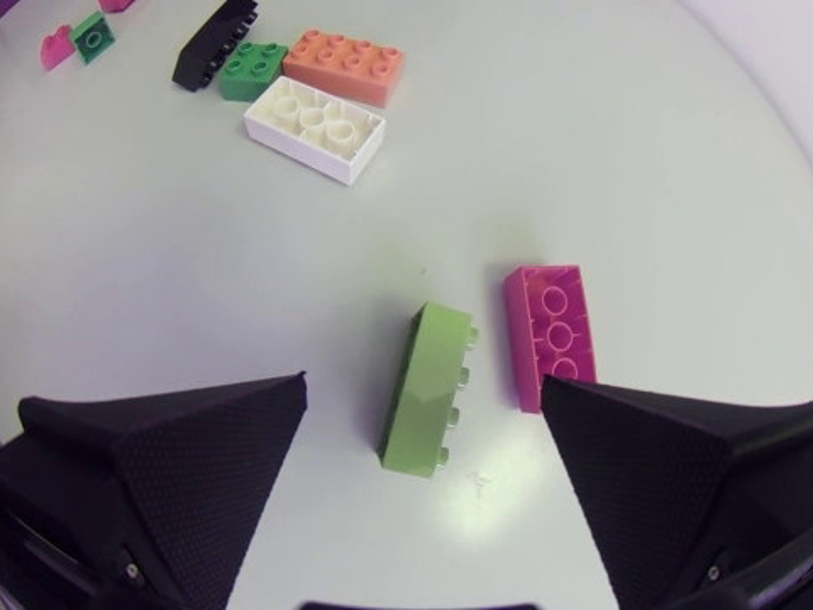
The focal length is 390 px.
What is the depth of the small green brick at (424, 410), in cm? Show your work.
True size ≈ 6.2 cm
Opposite edges: (408, 472), (451, 308)
Size in pixels = √((451 - 408)² + (472 - 308)²) = 170 px
Distance = focal length × true size / size in pixels = 390 × 6.2 / 170 = 14.2 cm
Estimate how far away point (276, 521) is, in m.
0.134
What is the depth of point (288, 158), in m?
0.179
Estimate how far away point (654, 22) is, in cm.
31.3
